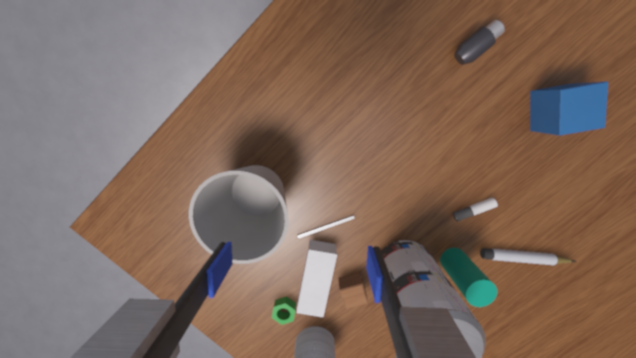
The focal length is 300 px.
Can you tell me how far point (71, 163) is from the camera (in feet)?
3.669

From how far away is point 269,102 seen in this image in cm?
29.9

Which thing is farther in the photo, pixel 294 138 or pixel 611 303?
pixel 611 303

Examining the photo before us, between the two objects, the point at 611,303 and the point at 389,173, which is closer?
the point at 389,173

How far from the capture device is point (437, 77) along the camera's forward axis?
0.957 ft

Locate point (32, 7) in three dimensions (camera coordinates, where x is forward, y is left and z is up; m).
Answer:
(0.983, 0.938, 0.563)

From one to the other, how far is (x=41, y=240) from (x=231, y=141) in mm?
1384

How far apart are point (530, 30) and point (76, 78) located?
130.4cm

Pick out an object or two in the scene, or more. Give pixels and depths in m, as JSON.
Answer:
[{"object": "battery", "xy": [474, 209], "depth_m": 0.317}, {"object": "cylinder", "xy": [468, 277], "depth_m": 0.288}, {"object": "nut", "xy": [283, 315], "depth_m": 0.356}, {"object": "block", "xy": [353, 290], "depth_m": 0.324}, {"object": "cup", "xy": [240, 213], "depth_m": 0.319}, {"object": "can", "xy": [429, 288], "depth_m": 0.248}]

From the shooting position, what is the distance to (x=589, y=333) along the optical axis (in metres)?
0.369

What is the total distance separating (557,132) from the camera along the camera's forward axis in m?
0.268

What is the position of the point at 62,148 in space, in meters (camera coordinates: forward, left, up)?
(1.104, 0.944, 0.112)

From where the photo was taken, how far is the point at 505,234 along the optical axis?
33.5 centimetres

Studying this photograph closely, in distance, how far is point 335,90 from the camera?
0.970 ft

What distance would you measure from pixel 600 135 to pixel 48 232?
1645mm

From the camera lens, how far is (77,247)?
120.8 centimetres

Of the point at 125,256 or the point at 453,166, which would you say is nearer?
the point at 453,166

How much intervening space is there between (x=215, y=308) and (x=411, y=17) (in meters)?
0.382
